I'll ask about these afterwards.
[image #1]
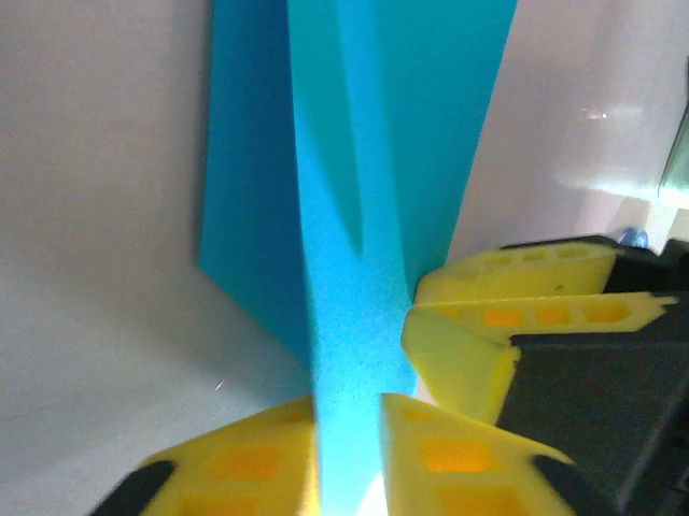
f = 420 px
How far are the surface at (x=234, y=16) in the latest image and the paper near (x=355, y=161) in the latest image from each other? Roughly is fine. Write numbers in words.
Four centimetres
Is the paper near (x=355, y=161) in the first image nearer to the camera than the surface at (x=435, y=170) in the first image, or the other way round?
The paper near (x=355, y=161) in the first image
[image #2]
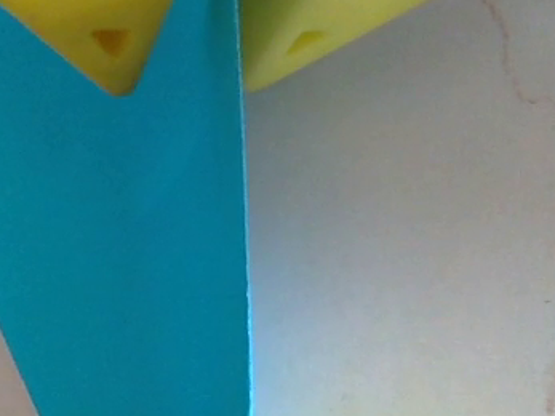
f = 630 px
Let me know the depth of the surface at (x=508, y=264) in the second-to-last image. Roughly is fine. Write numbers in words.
Fifteen centimetres
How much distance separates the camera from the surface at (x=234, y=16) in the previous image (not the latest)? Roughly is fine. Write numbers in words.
Seven centimetres
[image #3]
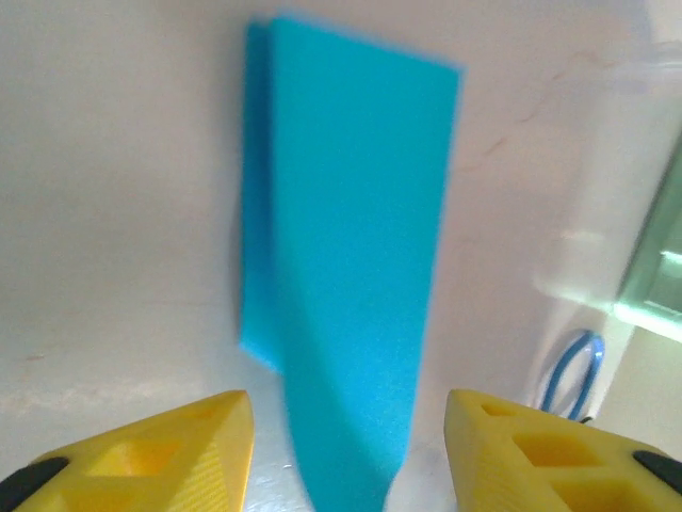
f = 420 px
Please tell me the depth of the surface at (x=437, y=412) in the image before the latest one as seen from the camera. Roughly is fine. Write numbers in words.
Ten centimetres
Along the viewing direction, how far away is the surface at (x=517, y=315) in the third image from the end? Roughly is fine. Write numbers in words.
Eleven centimetres
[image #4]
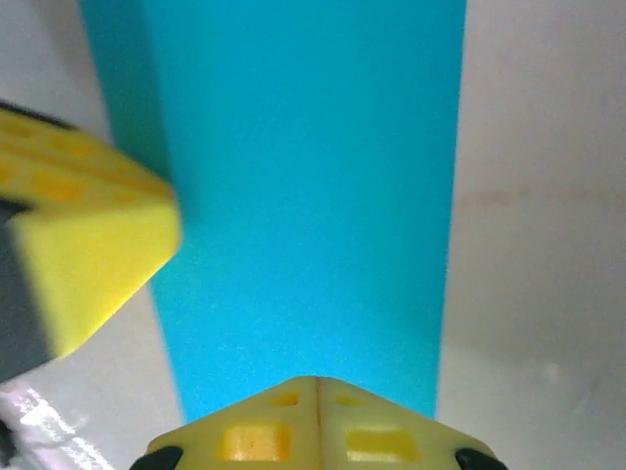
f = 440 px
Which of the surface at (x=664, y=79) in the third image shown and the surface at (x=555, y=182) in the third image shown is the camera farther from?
The surface at (x=664, y=79) in the third image shown
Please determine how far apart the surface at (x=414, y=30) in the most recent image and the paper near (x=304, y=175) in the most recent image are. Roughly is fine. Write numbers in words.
Four centimetres
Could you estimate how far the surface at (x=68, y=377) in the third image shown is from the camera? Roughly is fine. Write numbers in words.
Eleven centimetres
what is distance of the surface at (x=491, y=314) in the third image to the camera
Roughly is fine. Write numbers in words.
Twenty-six centimetres
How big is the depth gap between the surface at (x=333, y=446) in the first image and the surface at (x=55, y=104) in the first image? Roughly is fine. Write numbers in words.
Eight centimetres
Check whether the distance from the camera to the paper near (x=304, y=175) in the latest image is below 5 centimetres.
No
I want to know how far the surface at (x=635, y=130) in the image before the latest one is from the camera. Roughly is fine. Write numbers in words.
Thirty-three centimetres
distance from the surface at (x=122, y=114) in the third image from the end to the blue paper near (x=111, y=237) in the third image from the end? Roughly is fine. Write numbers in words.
Two centimetres
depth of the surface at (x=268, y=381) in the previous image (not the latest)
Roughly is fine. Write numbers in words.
Fifteen centimetres
